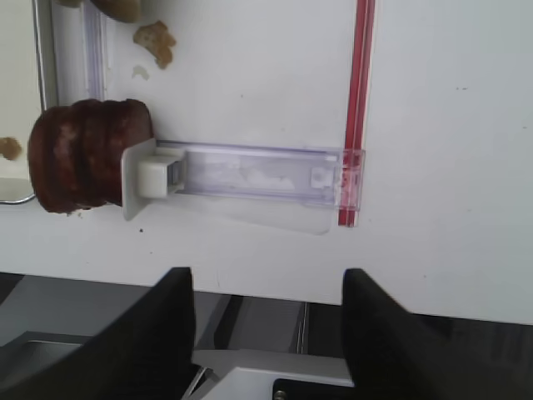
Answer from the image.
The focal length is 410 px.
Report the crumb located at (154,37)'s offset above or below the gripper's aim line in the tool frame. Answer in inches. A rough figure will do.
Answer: up by 3
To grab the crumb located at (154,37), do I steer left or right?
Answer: left
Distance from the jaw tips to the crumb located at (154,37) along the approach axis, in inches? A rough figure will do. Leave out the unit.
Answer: 6
